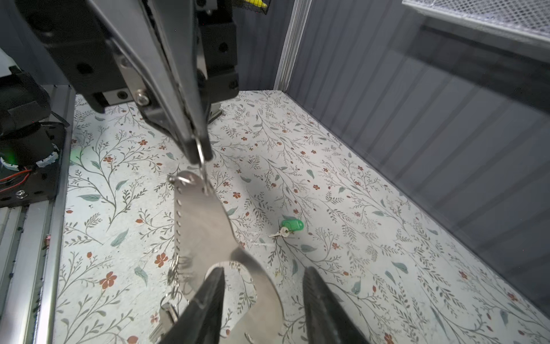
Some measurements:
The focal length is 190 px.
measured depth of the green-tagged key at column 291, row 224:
381 mm.
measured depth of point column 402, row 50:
513 mm.
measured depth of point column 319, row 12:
697 mm.
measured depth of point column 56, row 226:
291 mm.
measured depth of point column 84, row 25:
92 mm.
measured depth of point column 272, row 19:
736 mm.
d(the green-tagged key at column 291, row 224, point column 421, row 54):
511 mm.
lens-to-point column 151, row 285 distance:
265 mm.
